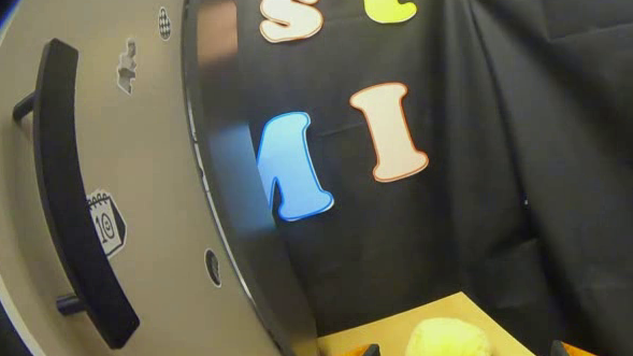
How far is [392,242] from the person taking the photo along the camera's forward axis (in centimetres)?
91.7

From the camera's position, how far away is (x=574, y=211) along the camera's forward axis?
667mm

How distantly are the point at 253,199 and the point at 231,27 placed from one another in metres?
0.40

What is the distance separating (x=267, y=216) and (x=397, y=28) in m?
0.76

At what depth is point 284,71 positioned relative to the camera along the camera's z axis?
93.3 centimetres

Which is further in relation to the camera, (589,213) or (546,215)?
(546,215)

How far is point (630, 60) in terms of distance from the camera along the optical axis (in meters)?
0.47

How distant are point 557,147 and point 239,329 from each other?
81.6cm

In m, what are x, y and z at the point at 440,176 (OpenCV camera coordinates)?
(0.351, -0.005, 0.937)

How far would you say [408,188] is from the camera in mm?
928

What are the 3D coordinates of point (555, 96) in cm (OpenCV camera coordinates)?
(56.7, -25.4, 68.4)

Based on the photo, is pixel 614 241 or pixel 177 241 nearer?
pixel 177 241

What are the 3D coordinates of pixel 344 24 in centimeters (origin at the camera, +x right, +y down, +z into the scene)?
(4.0, -52.7, 96.8)

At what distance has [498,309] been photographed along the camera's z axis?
0.90m

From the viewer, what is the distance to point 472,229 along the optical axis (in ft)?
2.97

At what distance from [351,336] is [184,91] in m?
0.78

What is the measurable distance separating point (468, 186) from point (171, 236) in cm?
83.4

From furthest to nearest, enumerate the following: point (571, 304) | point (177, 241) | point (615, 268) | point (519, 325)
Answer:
point (519, 325)
point (571, 304)
point (615, 268)
point (177, 241)

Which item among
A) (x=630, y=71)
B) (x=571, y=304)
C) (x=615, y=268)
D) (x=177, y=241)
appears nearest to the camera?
(x=177, y=241)

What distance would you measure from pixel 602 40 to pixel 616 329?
2.834ft

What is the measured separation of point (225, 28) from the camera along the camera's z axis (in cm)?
57.9

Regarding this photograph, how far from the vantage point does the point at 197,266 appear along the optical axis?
327mm

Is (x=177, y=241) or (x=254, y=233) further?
(x=254, y=233)
